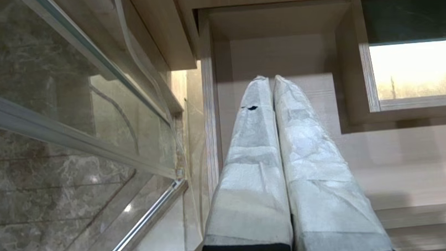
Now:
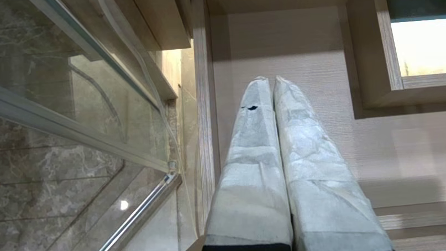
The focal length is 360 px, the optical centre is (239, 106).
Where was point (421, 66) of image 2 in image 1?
[401, 86]
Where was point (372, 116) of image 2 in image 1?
[356, 131]
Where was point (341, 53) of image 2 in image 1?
[329, 75]
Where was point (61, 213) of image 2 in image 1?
[79, 215]
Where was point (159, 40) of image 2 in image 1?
[169, 62]
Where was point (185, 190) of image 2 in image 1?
[191, 195]
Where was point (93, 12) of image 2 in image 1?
[118, 49]
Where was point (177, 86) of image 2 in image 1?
[183, 100]
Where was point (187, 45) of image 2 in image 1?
[194, 66]
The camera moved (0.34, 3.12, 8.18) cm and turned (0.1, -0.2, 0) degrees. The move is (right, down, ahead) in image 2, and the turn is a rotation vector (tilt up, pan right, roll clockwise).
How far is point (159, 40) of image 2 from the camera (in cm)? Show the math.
In image 1: (169, 62)
Lens distortion: small
With the camera's turn undone = (169, 62) rotated by (-0.1, 0.2, 0) degrees = (170, 63)
Parallax in y = 63 - 40 = 23 px
Pixels from centre = 63 - 106 = -43 px
Depth = (focal length * move down - pixels from centre * move ahead) / parallax = (360 * 3.12 - (-43) * 8.18) / 23 = (1123.2 - (-351.74)) / 23 = 1474.94 / 23 = 64.1 cm
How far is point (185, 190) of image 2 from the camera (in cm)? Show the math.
In image 1: (191, 195)
Lens distortion: small
With the camera's turn undone = (191, 195) rotated by (-0.1, 0.2, 0) degrees = (192, 196)
Parallax in x = 192 - 185 = 7 px, too small to triangulate
Estimated depth ~ 79.9 cm
